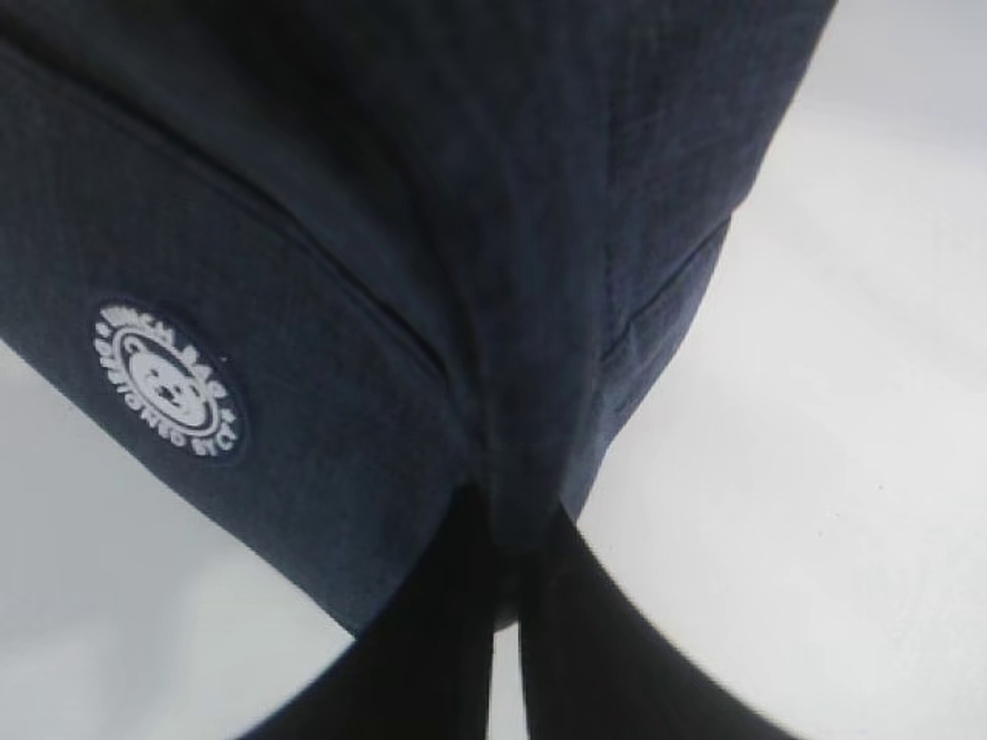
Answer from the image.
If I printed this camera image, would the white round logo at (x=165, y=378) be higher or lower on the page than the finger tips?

In the camera image, the white round logo at (x=165, y=378) appears higher than the finger tips.

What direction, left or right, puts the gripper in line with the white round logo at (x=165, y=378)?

Left, that's it.

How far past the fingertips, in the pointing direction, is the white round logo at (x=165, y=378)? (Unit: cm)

3.3cm in the pointing direction.

